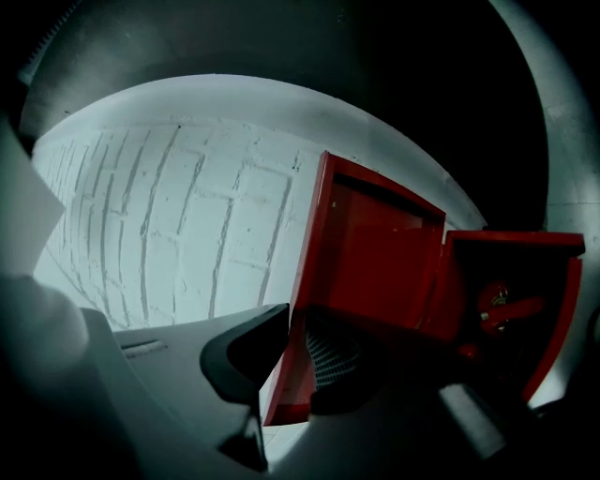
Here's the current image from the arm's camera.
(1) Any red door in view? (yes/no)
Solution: Yes
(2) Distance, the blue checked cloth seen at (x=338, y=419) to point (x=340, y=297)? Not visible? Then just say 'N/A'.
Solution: N/A
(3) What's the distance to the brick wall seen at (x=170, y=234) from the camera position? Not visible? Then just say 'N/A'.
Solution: About 15.1 cm
